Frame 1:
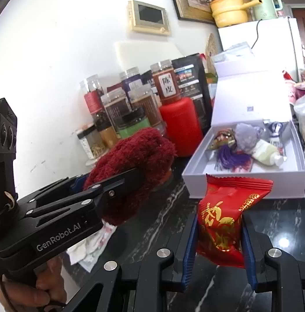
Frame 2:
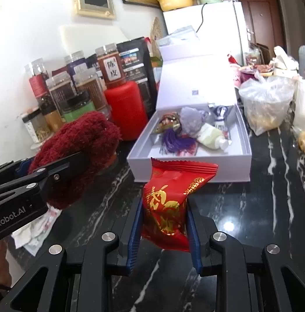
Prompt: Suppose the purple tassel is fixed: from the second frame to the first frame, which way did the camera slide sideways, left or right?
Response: Left.

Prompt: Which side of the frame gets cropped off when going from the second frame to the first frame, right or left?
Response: Right.

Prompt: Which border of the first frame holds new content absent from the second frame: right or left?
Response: Left.

